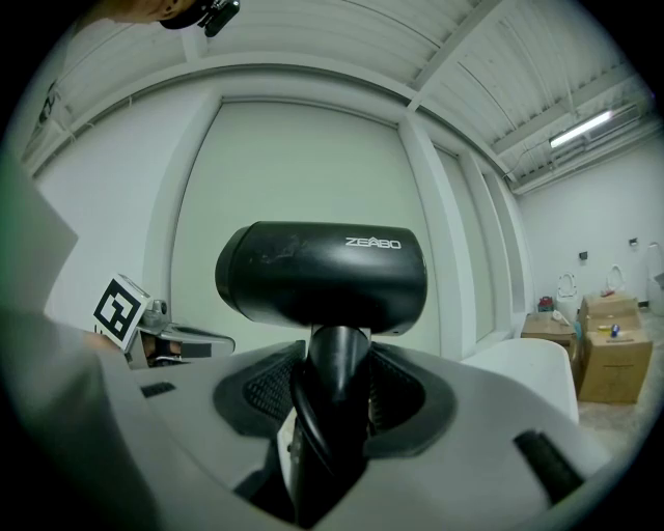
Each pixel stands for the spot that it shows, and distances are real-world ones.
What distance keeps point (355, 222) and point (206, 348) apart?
2.761 feet

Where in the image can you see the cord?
(310, 421)

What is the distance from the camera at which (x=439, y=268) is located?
3.324 feet

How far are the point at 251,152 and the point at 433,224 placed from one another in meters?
1.309

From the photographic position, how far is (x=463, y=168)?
1.494 m

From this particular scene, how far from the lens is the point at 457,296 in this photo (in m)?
0.883

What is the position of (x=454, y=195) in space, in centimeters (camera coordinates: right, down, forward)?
(125.5, -72.9, 131.9)

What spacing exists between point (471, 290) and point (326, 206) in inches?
44.99

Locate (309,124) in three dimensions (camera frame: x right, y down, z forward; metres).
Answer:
(-0.181, -1.018, 0.904)

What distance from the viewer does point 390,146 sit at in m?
1.127

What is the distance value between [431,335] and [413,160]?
4.650 feet

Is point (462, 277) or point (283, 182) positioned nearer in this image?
point (283, 182)

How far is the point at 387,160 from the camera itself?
1.069m

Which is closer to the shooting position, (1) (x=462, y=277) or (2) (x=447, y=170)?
(1) (x=462, y=277)

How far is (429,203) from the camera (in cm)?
105.6

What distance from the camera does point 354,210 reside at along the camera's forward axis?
88.0cm

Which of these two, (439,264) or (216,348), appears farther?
(439,264)

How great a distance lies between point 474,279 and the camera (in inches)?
47.00
